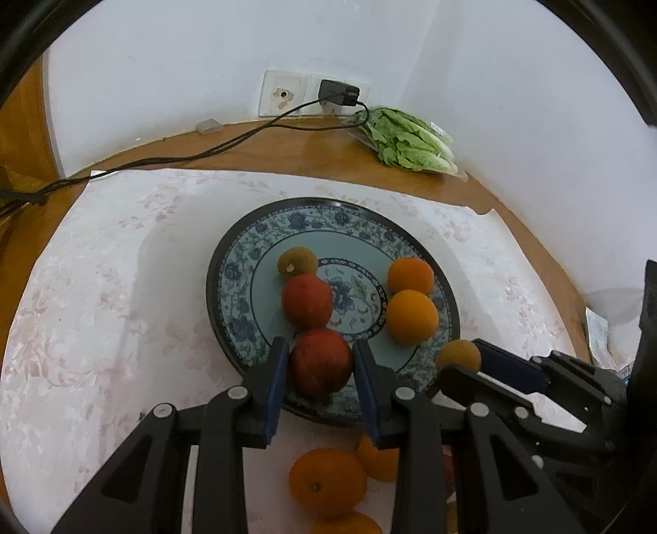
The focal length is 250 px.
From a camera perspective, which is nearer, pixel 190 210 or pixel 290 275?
pixel 290 275

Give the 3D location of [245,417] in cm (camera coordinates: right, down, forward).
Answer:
(-2.3, 4.4, 7.0)

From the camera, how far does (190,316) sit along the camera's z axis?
0.454 ft

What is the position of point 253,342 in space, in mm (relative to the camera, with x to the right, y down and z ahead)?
(-35, 34, 132)

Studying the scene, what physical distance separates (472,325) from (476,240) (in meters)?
0.147

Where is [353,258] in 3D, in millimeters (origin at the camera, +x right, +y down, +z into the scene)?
(27, -17, 195)

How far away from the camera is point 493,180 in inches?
18.25

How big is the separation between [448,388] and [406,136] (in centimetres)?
38.9

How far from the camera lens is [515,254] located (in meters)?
0.293

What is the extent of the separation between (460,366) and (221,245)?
0.154 m

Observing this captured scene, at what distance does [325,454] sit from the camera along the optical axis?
91 mm

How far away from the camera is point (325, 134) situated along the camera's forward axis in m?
0.375

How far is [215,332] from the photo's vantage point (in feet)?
0.384

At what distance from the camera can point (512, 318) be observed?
0.211 m

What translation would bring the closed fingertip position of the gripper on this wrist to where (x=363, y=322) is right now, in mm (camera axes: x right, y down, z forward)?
(30, -7, 32)

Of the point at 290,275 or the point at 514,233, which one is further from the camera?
the point at 514,233

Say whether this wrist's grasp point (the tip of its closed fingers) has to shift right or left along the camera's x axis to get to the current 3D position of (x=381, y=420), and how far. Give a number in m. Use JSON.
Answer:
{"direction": "right", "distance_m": 0.020}

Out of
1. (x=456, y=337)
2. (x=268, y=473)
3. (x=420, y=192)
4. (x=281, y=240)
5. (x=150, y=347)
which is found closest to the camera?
(x=268, y=473)

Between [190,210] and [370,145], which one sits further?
[370,145]

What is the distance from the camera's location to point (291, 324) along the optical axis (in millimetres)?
148

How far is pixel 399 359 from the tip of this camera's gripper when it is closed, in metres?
0.058

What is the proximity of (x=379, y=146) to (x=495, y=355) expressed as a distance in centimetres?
35.4

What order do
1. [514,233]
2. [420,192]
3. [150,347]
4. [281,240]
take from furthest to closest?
[514,233] → [420,192] → [281,240] → [150,347]

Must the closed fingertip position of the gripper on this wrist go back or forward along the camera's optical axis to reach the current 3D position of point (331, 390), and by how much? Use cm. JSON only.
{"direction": "back", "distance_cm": 1.9}

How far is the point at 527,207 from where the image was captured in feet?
1.389

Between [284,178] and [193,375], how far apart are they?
0.216 meters

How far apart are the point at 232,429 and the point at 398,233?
0.196 meters
